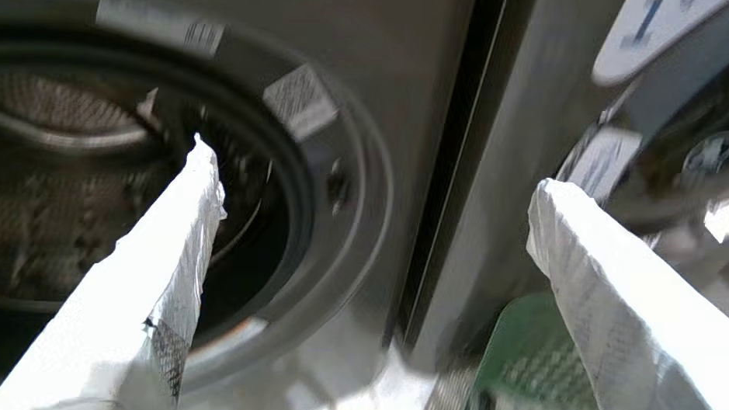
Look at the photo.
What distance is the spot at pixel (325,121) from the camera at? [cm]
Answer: I'd say 42.2cm.
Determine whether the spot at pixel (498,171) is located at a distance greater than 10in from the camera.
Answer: Yes.
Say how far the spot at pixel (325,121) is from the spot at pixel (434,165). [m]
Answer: About 0.128m, straight-line.
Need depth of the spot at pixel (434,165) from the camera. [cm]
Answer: Estimated at 49.7cm.
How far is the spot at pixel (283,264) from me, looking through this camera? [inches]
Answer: I'd say 22.0in.
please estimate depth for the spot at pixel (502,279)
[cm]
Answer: About 68.3cm.
